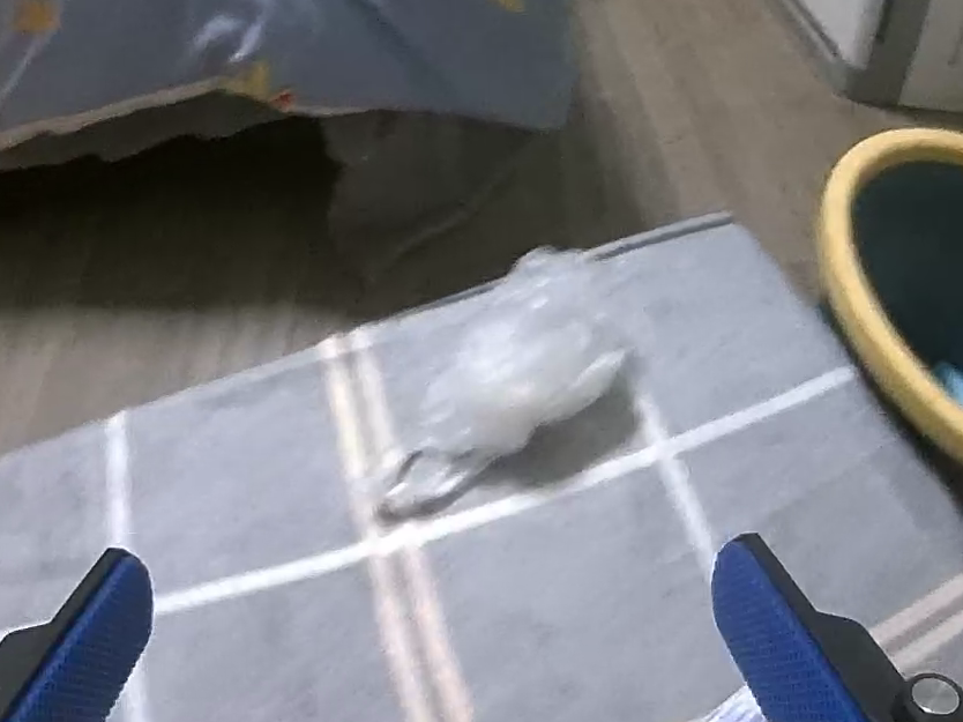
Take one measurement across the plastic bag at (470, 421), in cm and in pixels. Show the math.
True size ≈ 13.0 cm
Endpoints: (384, 512), (598, 288)
Apparent size = √((598 − 384)² + (512 − 288)²) = 310 px
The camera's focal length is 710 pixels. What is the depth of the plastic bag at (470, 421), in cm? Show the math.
Depth = focal length × true size ÷ apparent size = 710 × 13.0 ÷ 310 = 29.8 cm
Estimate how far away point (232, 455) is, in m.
0.317
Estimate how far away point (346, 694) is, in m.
0.252
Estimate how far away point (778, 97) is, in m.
0.818
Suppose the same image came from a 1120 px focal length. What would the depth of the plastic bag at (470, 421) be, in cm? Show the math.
Depth = focal length × true size ÷ apparent size = 1120 × 13.0 ÷ 310 = 47.0 cm
